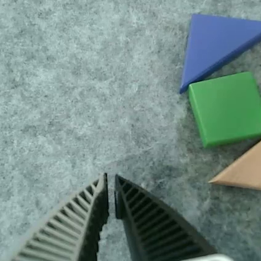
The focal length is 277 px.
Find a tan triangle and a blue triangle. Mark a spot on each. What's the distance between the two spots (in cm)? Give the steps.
Tan triangle: pixel (255, 167), depth ≈ 14.0 cm
Blue triangle: pixel (217, 43), depth ≈ 15.6 cm
Difference in the image plane ≈ 7.0 cm
Depth difference = 15.6 - 14.0 = 1.6 cm
Total distance = sqrt(difference in the image plane^2 + depth difference^2) = sqrt(7.0^2 + 1.6^2) = 7.2 cm
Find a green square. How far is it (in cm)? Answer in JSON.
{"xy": [229, 107], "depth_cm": 14.7}
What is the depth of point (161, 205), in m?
0.107
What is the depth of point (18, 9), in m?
0.176
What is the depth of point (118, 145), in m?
0.155
